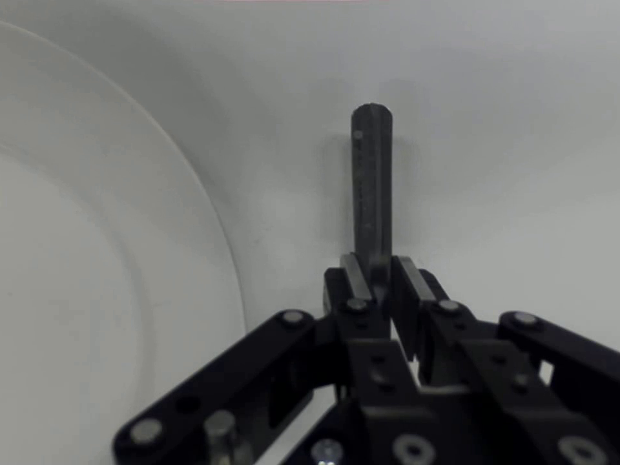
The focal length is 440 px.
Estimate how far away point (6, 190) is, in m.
0.179
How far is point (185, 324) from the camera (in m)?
0.173
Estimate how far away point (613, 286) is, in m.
0.181
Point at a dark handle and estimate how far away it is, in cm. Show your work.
Position in the image: (372, 181)
Endpoints: (371, 103), (371, 276)
Size in pixels = 276 - 103 = 173 px
Actual size ≈ 6.5 cm
Depth = focal length * actual size / size in pixels = 440 * 6.5 / 173 = 16.5 cm
